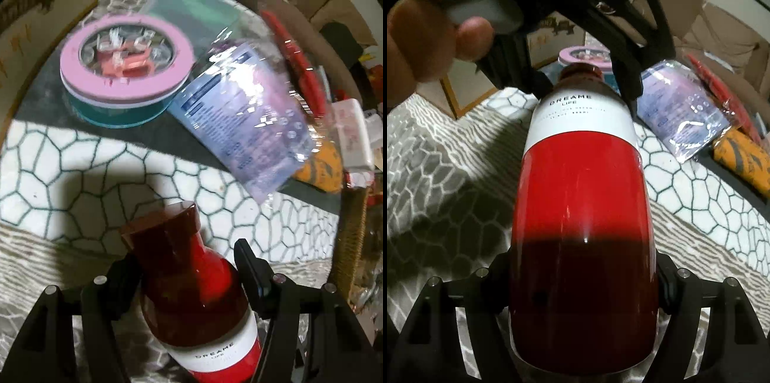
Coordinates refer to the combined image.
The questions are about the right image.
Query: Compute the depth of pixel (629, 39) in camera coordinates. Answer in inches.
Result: It's 3.0 inches away.
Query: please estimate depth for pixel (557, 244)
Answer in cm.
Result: It's roughly 6.5 centimeters from the lens.
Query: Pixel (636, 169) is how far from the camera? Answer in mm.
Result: About 89 millimeters from the camera.
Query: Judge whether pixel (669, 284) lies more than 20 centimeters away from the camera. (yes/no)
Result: No.
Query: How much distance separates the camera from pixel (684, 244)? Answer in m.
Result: 0.147 meters from the camera.
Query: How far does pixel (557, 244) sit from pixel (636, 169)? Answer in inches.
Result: Best guess: 2.1 inches.
